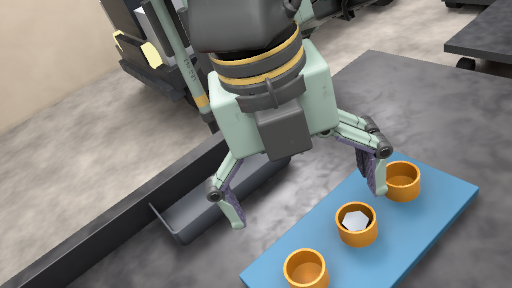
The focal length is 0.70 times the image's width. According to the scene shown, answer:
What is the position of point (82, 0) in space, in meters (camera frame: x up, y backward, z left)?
(1.345, -3.383, 1.627)

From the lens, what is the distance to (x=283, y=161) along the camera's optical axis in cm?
57.3

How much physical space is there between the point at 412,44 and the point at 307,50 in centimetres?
251.3

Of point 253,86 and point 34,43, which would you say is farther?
point 34,43

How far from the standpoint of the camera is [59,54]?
11.256 feet

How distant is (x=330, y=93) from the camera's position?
248 mm

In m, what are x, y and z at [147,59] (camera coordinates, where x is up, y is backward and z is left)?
(0.542, -2.313, 0.695)

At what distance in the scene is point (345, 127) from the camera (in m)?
0.281

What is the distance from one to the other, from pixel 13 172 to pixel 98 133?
0.690m

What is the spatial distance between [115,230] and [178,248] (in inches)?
4.08

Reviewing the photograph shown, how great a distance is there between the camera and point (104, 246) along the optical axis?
54.0 cm

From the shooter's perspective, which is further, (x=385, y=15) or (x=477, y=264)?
(x=385, y=15)

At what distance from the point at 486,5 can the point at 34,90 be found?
12.664 feet

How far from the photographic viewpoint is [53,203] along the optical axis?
90.27 inches

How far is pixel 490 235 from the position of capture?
1.320 feet

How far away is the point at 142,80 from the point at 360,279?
2.485 metres

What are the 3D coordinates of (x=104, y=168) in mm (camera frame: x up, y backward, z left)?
(-165, -2425, 1018)

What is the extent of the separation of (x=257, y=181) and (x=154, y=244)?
0.180m

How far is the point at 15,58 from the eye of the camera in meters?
3.235

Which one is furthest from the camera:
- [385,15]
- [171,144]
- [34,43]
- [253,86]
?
[34,43]

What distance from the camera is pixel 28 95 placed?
3.400 meters

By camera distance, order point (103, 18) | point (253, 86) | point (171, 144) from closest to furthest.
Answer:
point (253, 86)
point (171, 144)
point (103, 18)

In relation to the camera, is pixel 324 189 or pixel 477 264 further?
pixel 324 189
